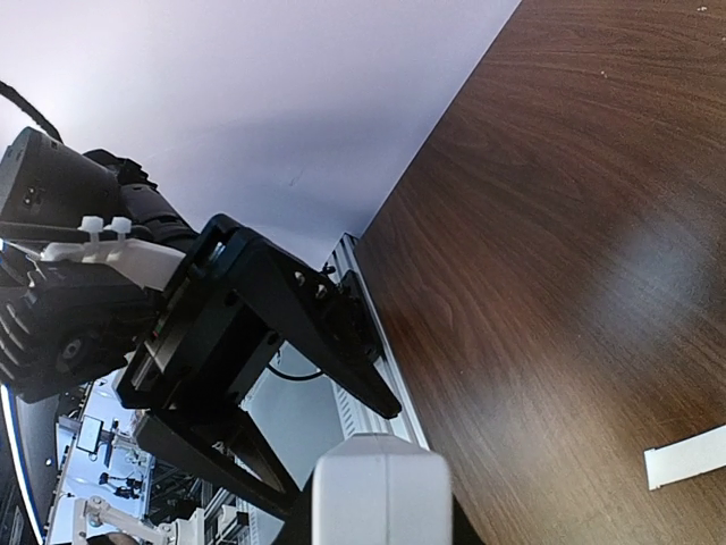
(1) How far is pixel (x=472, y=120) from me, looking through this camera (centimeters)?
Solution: ~51.3 centimeters.
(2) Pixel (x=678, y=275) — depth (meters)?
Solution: ~0.211 meters.
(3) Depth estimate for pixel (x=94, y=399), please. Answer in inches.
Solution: ~116.3 inches.
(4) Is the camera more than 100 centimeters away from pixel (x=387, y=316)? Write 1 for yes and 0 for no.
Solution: 0
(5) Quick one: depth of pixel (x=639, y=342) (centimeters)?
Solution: ~22.2 centimeters.
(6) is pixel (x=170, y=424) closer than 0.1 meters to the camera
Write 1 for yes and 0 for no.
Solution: 0
